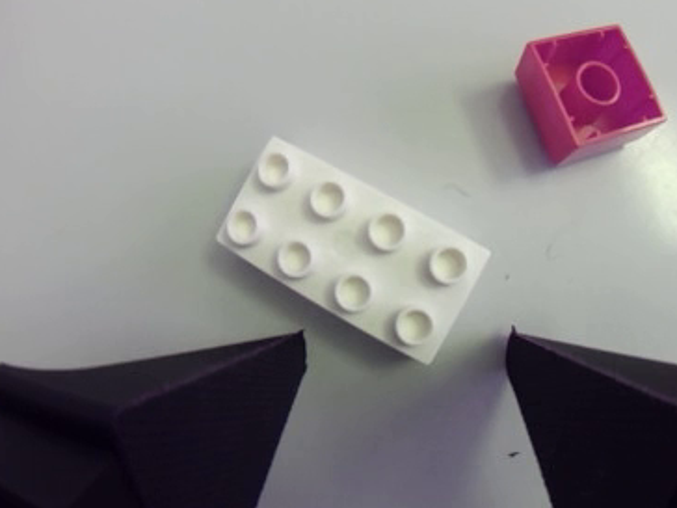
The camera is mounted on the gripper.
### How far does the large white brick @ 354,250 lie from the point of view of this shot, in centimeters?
10.0 centimeters

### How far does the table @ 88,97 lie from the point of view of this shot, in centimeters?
13.1 centimeters

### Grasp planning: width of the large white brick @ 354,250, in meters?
0.031 meters

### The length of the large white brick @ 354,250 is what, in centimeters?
6.2 centimeters

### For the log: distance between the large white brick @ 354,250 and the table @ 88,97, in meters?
0.134 meters

